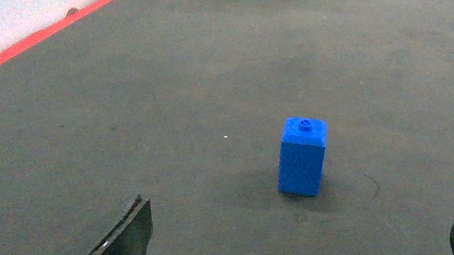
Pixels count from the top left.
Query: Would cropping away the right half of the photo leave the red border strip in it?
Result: yes
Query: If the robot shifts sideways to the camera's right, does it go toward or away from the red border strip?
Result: away from
